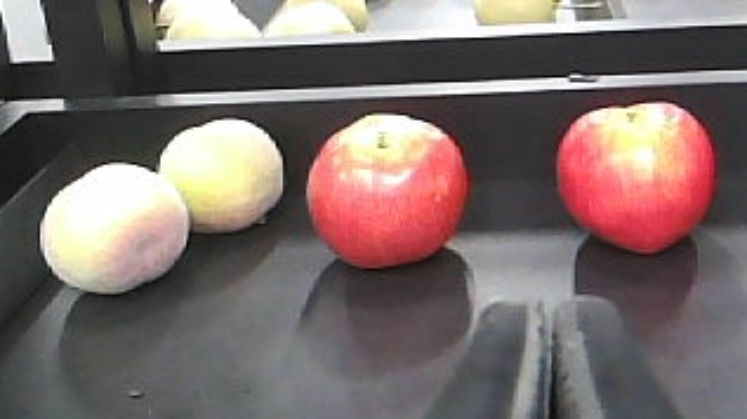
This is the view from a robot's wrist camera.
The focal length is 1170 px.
Teleop here, how wide is the dark red apple at (387, 184) so I can set the jaws?
a) 46 millimetres b) 67 millimetres c) 97 millimetres
-> c
